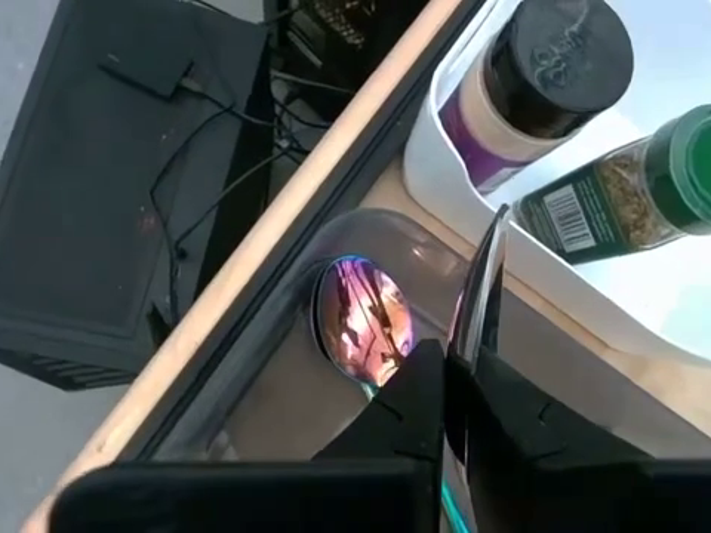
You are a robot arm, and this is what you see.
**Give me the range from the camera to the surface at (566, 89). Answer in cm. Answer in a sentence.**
Along the camera's viewing axis, the surface at (566, 89) is 14.3 centimetres out.

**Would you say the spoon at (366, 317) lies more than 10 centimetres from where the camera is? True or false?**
true

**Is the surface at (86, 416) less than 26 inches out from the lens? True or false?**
false

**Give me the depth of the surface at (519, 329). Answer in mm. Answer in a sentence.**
The surface at (519, 329) sits 250 millimetres from the camera.

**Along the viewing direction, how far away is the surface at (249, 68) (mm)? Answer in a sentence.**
The camera sees the surface at (249, 68) at a depth of 623 millimetres.

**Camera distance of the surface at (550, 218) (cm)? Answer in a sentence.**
Along the camera's viewing axis, the surface at (550, 218) is 22.4 centimetres out.

